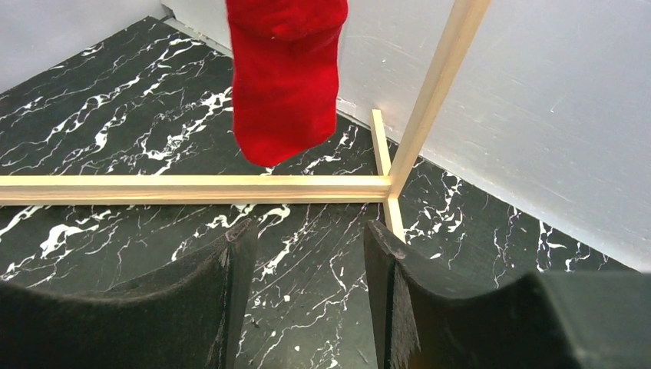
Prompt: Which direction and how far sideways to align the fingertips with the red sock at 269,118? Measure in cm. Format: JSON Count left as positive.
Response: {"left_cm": 2.4}

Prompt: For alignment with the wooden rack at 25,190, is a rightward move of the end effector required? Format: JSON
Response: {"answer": false}

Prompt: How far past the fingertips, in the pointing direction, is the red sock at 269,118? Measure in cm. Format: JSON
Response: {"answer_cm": 7.3}

